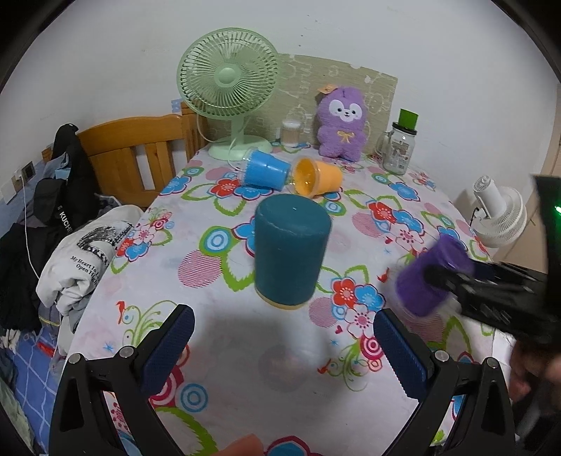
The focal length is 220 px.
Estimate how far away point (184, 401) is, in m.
0.140
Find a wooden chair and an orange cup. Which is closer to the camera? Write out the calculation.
Wooden chair: at (137, 161), depth ≈ 63.0 cm
Orange cup: at (316, 177), depth ≈ 34.0 cm
Depths: 34.0 < 63.0
Closer to the camera: orange cup
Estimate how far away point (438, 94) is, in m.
0.433
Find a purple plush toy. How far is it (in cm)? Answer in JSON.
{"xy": [342, 126], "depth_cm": 48.4}
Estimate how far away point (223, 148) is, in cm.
49.6
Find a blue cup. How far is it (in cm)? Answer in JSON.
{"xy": [265, 170], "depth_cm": 35.9}
